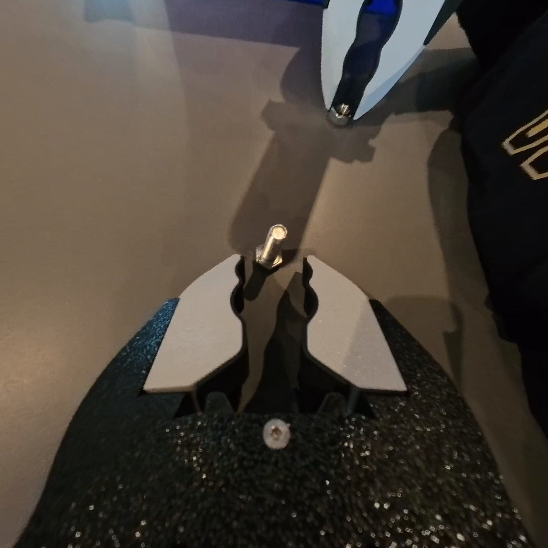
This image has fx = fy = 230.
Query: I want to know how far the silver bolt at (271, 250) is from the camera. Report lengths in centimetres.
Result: Approx. 12.7 cm
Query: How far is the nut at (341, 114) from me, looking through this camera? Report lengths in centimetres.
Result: Approx. 18.7 cm
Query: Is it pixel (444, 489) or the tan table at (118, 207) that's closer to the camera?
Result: Pixel (444, 489)
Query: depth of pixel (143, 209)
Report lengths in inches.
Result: Approx. 5.8 in
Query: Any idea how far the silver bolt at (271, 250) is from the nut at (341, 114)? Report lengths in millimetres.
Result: Approx. 143 mm
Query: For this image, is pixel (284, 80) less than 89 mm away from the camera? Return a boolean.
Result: False
